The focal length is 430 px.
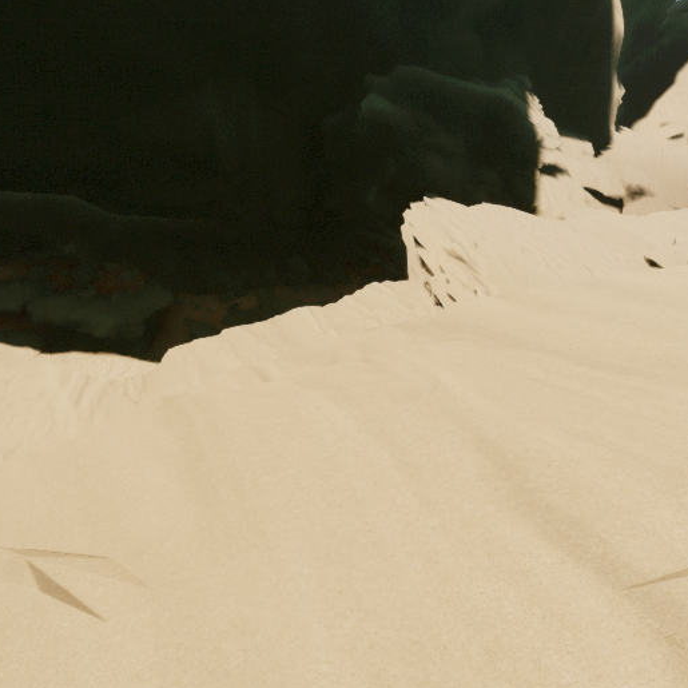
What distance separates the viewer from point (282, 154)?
22706mm

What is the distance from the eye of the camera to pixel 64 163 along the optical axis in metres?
16.4

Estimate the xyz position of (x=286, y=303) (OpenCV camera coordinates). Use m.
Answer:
(-3.31, -2.36, 24.54)

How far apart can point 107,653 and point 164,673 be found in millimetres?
454

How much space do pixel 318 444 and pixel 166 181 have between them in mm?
18536

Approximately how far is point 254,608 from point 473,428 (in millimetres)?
1795

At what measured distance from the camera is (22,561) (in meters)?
3.58

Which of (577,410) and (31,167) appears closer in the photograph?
(577,410)

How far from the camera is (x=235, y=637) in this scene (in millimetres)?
2522

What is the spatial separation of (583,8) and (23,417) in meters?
41.6

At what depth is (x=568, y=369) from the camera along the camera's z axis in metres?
3.55

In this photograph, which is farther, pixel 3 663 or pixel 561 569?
pixel 3 663

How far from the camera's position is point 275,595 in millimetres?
2640

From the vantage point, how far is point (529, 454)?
271 cm

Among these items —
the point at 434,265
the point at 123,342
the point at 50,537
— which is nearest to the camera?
the point at 50,537

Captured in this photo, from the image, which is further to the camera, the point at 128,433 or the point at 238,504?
the point at 128,433

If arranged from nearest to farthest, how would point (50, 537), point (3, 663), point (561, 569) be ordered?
point (561, 569)
point (3, 663)
point (50, 537)

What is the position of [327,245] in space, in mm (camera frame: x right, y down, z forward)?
(-1034, -6428, 27307)

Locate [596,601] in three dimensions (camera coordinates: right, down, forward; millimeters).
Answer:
(1187, 1206, 2056)

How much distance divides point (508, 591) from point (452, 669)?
0.46 m

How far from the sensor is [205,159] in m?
18.8

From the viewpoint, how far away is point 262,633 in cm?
250

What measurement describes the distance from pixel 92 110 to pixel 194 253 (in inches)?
319
